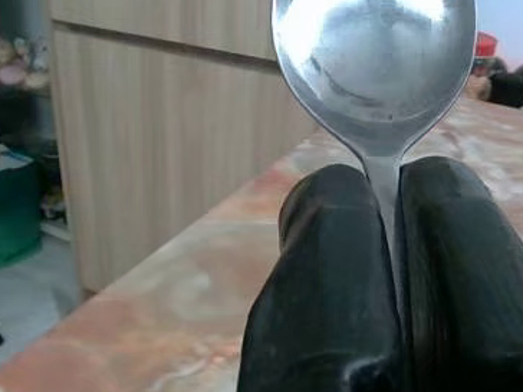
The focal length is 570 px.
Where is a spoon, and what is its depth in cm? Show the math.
Location: (378, 3)
Edge pixels: (279, 62), (448, 110)
Apparent span = √((448 - 279)² + (110 - 62)²) = 176 px
True span ≈ 3.5 cm
Depth = focal length × true span / apparent span = 570 × 3.5 / 176 = 11.3 cm
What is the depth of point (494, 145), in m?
0.638
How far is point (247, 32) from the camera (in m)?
0.885
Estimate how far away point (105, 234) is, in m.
1.212
